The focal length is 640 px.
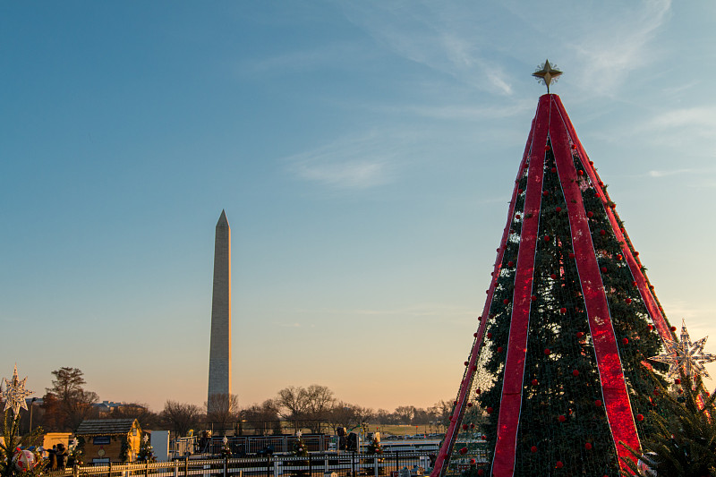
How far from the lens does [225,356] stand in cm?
4947

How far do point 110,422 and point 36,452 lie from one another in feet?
50.9

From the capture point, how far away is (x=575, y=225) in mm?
11406

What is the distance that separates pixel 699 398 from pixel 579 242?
3223 millimetres

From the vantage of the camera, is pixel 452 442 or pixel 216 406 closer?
pixel 452 442

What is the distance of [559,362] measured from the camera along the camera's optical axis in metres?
10.5

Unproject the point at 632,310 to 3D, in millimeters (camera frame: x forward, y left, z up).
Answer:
(10789, -4631, -1209)

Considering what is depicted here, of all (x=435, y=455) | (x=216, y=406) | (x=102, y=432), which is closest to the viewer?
(x=435, y=455)

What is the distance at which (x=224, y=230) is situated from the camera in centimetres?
4953

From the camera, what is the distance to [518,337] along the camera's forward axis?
35.7 feet

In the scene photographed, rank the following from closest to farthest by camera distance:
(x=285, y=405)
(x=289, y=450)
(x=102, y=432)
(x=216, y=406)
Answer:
(x=102, y=432) < (x=289, y=450) < (x=216, y=406) < (x=285, y=405)

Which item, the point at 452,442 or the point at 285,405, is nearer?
the point at 452,442

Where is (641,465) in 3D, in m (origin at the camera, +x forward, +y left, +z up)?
(7.32, -3.24, -2.60)

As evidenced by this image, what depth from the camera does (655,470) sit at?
6883mm

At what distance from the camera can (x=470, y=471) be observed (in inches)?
443

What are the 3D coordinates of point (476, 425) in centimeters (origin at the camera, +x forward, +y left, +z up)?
(1143, -212, -335)

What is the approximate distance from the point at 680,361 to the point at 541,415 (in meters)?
3.39

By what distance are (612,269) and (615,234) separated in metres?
0.76

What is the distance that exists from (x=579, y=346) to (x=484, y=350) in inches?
68.2

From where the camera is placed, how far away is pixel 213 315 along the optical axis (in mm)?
49250

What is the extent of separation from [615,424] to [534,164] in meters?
4.90

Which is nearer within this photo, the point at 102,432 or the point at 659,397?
the point at 659,397

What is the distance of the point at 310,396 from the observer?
78.2m
